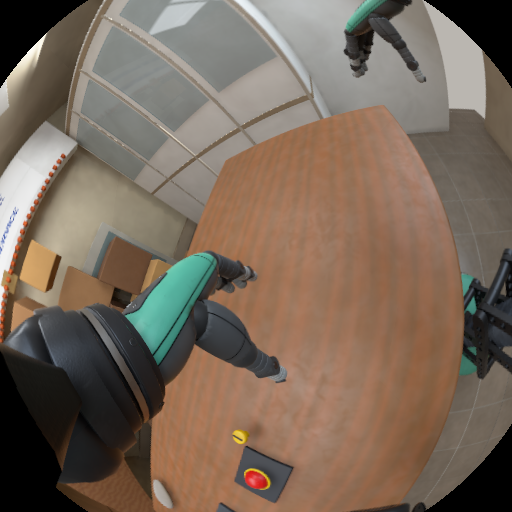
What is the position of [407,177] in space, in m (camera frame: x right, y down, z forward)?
(0.353, -0.183, 0.300)

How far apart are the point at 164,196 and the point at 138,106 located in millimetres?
1345

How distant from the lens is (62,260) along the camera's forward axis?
1289 mm

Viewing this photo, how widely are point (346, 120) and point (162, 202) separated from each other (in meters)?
2.650

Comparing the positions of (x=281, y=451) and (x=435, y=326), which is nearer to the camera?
(x=435, y=326)

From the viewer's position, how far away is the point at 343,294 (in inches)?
12.29

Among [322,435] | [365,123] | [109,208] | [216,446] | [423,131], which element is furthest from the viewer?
[109,208]

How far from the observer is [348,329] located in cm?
28.0

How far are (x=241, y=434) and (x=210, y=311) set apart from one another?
0.362 metres

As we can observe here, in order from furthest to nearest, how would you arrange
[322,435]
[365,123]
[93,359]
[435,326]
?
[365,123] → [322,435] → [435,326] → [93,359]

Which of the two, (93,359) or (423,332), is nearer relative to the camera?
(93,359)

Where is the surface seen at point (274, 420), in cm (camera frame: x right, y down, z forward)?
(3.7, 33.3, 26.8)

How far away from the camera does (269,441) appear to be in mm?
245

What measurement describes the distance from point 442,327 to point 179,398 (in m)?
0.691

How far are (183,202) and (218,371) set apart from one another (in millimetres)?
2288

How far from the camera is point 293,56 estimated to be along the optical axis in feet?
2.378

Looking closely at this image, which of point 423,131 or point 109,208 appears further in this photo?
point 109,208

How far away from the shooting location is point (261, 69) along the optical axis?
692mm

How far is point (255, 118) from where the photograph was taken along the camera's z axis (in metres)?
1.050

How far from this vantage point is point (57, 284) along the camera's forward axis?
1.211 metres

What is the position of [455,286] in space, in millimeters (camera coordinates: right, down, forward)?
(341, 52, 178)

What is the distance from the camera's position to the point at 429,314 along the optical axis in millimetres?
198

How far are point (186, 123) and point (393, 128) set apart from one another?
55.74 inches
